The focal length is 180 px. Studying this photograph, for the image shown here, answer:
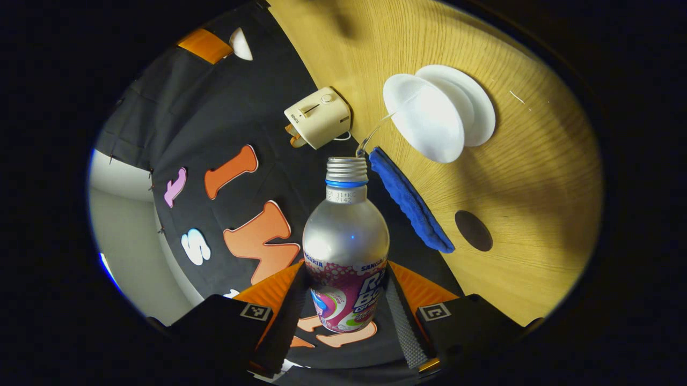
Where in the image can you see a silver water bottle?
(346, 235)

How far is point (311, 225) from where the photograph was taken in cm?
10.3

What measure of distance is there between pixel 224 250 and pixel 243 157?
1.481 ft

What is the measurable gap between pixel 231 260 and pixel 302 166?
536 mm

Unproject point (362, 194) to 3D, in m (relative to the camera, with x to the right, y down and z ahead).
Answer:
(0.011, -0.001, 0.101)

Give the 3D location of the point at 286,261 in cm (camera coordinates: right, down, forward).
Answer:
(-19.8, 25.5, 53.1)

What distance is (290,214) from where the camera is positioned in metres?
0.58

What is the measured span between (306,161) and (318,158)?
0.147 feet

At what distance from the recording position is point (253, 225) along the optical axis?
1.859 feet

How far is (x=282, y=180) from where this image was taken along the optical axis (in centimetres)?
60.7

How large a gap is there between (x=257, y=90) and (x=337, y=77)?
36.0 cm

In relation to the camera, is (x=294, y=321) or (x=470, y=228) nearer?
(x=294, y=321)

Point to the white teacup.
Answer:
(430, 120)

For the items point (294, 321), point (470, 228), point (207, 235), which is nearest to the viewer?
point (294, 321)

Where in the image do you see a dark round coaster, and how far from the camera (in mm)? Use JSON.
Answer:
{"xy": [474, 231], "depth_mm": 210}

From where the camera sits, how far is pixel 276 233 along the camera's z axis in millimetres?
552

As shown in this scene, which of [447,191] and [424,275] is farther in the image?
[424,275]

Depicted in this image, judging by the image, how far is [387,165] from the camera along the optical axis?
0.40 m

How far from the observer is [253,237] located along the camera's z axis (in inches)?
22.00

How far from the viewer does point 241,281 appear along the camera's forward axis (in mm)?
549
